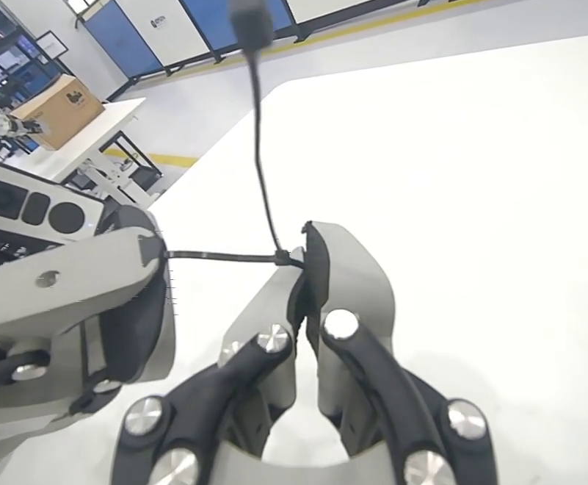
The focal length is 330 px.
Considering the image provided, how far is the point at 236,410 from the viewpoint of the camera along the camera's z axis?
0.248 ft

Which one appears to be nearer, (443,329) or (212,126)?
(443,329)

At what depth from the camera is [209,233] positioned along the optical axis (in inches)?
16.85

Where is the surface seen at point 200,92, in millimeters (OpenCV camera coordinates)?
(-870, -1444, 3283)

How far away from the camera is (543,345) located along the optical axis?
0.17 m

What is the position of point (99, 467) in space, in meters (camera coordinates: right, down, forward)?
(-0.155, 0.184, 0.287)

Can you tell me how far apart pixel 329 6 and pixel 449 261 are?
2.99 metres

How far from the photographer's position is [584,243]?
0.19 m

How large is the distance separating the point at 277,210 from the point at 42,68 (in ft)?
15.05

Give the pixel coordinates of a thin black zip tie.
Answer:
[258, 123]

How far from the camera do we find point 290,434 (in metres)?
0.22

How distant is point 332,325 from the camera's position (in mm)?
81

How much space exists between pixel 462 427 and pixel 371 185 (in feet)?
0.95

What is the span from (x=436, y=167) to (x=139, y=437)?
0.31m

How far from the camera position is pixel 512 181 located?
25.0cm

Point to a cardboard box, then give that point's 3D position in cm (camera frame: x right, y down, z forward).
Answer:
(57, 109), at (-101.7, -58.3, 157.7)

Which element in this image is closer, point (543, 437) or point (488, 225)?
point (543, 437)

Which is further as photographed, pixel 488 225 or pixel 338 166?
pixel 338 166

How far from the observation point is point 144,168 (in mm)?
2377
